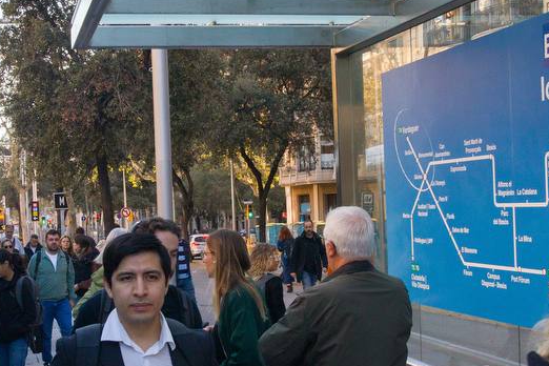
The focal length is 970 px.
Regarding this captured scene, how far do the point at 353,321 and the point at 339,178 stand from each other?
473cm

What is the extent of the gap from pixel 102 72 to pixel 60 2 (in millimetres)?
1774

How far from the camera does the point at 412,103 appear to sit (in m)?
7.37

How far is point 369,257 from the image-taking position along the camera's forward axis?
423 cm

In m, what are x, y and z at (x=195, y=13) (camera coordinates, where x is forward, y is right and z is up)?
(7.65, -0.62, 1.32)

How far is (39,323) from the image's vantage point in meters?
8.97

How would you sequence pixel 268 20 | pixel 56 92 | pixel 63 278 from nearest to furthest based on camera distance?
pixel 268 20, pixel 63 278, pixel 56 92

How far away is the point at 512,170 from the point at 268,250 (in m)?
1.62

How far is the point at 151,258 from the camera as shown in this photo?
10.7 ft

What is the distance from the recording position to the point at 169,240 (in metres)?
5.95

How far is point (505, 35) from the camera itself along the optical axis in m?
6.12

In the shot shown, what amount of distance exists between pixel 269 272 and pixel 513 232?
160cm

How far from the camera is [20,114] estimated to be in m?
22.4

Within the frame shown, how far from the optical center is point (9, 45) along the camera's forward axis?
72.7 feet

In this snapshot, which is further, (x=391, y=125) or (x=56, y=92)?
(x=56, y=92)

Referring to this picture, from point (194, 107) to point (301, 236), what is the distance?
435 centimetres

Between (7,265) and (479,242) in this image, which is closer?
(479,242)

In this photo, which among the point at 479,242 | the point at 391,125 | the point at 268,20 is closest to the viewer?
the point at 479,242

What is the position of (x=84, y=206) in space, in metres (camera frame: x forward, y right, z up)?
(62.36, -12.34, -1.54)

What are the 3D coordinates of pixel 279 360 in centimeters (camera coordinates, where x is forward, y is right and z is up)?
(409, 2, -76)

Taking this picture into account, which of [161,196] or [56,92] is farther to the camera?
[56,92]

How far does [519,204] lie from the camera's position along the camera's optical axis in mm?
5990

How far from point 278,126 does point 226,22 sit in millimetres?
23662
